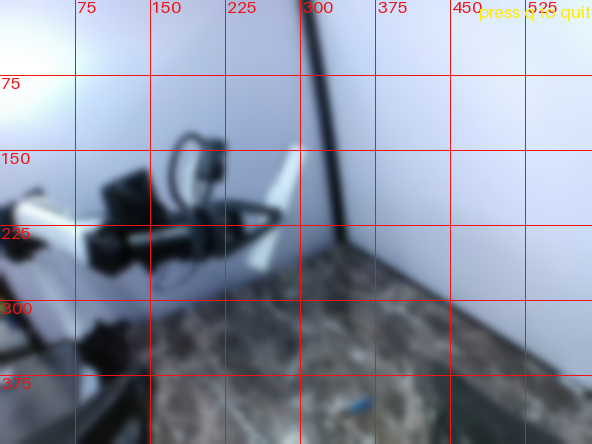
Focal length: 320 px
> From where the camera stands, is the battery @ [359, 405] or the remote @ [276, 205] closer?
remote
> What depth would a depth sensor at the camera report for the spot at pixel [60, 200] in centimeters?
63.1
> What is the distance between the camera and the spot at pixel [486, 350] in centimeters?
50.4
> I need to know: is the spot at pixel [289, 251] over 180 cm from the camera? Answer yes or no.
No.
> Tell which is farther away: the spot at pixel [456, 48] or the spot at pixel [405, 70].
spot at pixel [405, 70]
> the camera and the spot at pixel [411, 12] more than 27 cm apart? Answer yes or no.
Yes.
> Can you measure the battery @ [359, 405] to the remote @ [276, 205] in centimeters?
37.9
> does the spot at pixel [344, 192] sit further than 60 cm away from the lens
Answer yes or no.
Yes.
